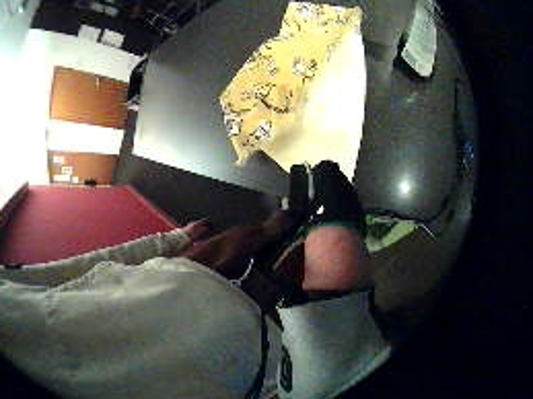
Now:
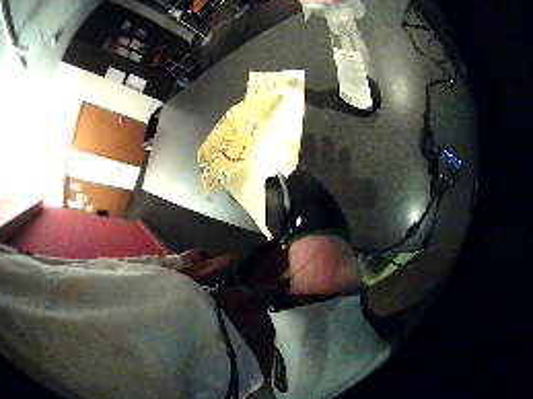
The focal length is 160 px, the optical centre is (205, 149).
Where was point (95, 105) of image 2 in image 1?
[70, 69]
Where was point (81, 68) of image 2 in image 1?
[51, 31]
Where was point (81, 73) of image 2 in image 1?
[51, 36]
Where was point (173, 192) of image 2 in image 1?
[172, 155]
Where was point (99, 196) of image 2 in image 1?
[84, 165]
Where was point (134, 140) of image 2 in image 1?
[115, 101]
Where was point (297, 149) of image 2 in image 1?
[363, 101]
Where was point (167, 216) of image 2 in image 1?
[158, 179]
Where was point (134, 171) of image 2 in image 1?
[118, 134]
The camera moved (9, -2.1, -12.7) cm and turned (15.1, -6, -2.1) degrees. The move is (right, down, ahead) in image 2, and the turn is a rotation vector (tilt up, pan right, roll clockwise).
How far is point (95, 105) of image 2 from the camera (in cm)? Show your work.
In image 1: (70, 69)
Lens distortion: too large to triangulate
Estimated depth ≈ 314.9 cm
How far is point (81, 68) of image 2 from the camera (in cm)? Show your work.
In image 1: (51, 31)
Lens distortion: too large to triangulate
Estimated depth ≈ 274.5 cm
